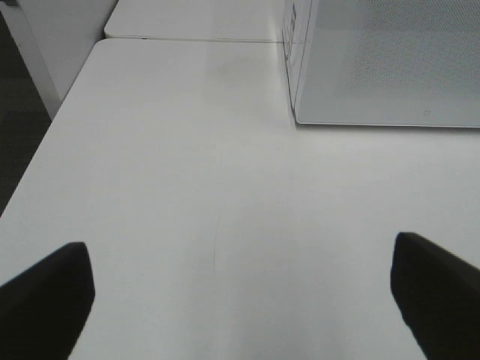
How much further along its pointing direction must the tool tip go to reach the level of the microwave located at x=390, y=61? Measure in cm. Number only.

36.4

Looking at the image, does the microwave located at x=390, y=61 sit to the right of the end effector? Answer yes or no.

Yes

